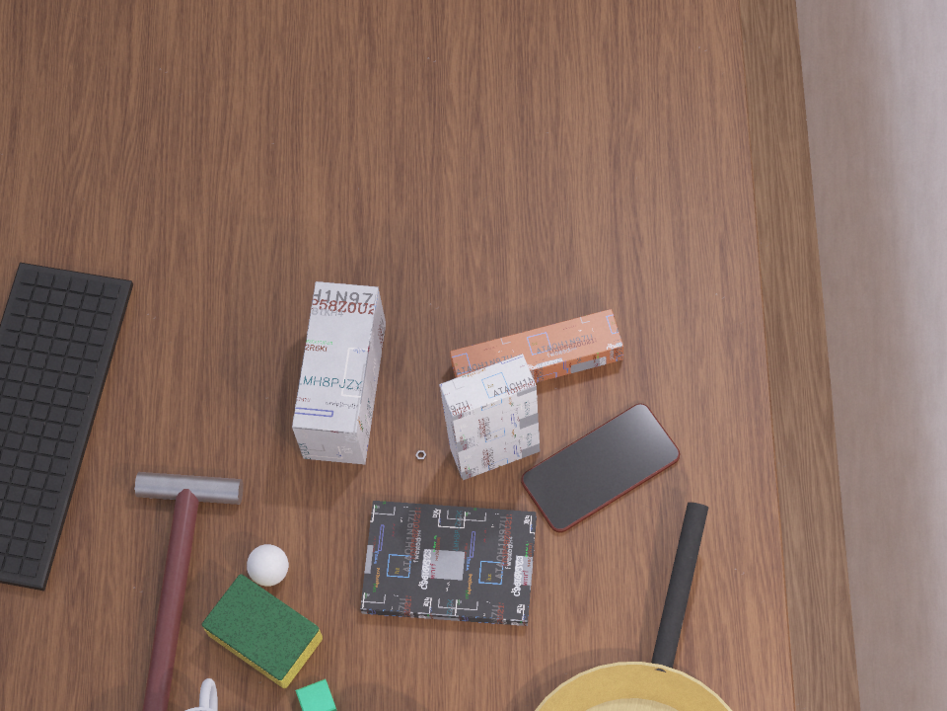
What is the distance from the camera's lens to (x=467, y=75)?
93.39 inches

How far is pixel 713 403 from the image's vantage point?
2199 mm

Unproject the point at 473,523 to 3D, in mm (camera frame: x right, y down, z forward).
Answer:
(1, 175, 2141)

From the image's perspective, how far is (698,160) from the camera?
2.314 metres

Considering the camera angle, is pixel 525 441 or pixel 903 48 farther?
pixel 903 48

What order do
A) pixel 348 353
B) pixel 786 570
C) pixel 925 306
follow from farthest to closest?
1. pixel 786 570
2. pixel 925 306
3. pixel 348 353

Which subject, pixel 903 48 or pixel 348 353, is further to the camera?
pixel 903 48

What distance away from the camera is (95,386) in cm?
222.7

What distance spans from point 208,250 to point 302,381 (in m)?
0.254

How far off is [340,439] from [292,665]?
0.235 m

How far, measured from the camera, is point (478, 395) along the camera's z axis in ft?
6.615

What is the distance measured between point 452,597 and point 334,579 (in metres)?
0.127

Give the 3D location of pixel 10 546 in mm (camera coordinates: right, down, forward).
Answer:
(-484, 200, 2157)

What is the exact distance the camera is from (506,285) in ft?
7.432

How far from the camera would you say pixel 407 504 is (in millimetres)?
2153

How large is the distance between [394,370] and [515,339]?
139mm

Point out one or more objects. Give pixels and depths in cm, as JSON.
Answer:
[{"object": "phone", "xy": [600, 467], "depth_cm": 216.8}]

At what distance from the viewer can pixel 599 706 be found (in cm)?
207.3
